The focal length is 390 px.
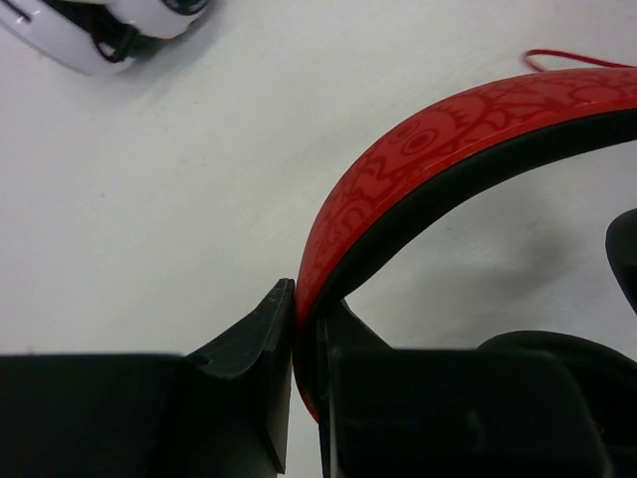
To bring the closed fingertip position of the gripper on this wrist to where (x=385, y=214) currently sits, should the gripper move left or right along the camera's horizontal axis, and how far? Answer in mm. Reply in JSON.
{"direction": "right", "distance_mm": 22}

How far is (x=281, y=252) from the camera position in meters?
0.308

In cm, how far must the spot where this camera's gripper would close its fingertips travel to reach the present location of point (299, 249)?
15.6

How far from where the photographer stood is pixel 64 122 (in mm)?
337

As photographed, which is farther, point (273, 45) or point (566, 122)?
point (273, 45)

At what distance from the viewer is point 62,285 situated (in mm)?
361

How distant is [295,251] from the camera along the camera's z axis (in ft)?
1.002

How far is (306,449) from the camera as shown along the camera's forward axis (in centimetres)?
32.7

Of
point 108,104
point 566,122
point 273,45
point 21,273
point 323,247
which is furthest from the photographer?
point 21,273

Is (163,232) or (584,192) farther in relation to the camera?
(163,232)

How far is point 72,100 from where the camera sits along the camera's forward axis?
332 mm

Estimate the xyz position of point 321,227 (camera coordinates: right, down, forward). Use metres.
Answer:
(0.000, -0.005, 0.118)

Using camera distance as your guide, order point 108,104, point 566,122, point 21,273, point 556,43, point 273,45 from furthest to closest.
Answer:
point 21,273 → point 108,104 → point 273,45 → point 556,43 → point 566,122

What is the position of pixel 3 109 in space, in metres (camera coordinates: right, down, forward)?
(-0.289, -0.122, 0.349)

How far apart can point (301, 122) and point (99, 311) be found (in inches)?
9.93

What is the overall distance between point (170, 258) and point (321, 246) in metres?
0.256

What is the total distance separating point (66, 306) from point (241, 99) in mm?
256

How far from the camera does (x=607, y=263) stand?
25.7 cm

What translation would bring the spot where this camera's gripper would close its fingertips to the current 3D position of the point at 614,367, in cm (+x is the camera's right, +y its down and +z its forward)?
(13.4, 3.8, 1.8)

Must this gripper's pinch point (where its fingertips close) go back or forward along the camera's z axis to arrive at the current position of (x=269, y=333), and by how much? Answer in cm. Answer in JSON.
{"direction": "back", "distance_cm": 5.7}

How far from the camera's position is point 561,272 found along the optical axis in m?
0.264

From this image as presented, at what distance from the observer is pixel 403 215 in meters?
0.096

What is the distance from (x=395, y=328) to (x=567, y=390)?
0.889 ft

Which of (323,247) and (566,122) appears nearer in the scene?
(566,122)

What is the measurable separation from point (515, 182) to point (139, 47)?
0.281 m

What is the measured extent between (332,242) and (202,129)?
243 millimetres

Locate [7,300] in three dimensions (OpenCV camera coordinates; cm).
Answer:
(-31.0, 5.6, 37.9)
